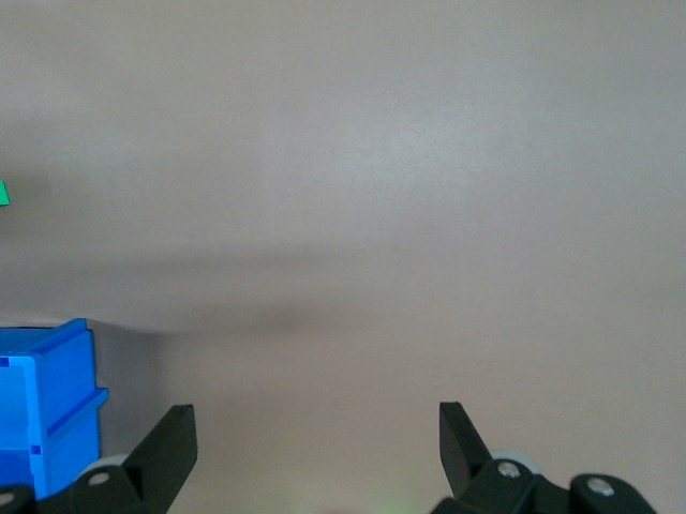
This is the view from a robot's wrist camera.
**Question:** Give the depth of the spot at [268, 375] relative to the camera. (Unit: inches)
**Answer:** 26 inches.

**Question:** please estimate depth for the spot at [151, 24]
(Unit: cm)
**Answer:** 58 centimeters.

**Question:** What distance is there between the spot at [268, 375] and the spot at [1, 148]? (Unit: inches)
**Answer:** 21 inches.

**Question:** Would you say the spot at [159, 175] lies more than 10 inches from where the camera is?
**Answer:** Yes.

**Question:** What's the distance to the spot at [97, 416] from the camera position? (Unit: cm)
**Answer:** 67 centimeters.

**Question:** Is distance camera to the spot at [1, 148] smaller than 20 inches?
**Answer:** No.

